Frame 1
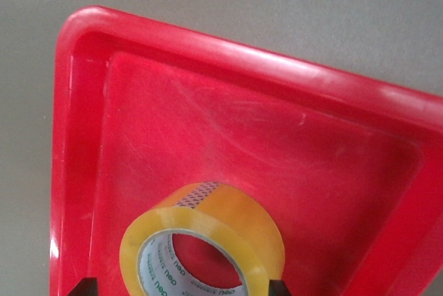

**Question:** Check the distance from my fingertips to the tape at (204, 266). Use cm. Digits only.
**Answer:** 8.3

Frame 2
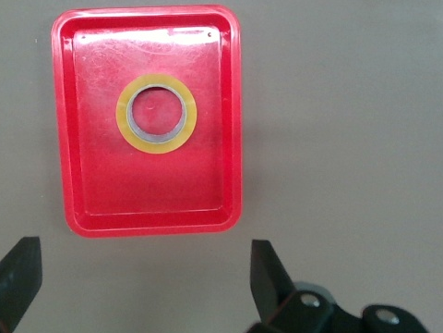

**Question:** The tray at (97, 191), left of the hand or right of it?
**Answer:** left

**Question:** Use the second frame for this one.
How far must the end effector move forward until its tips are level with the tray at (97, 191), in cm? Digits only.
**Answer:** 38.6

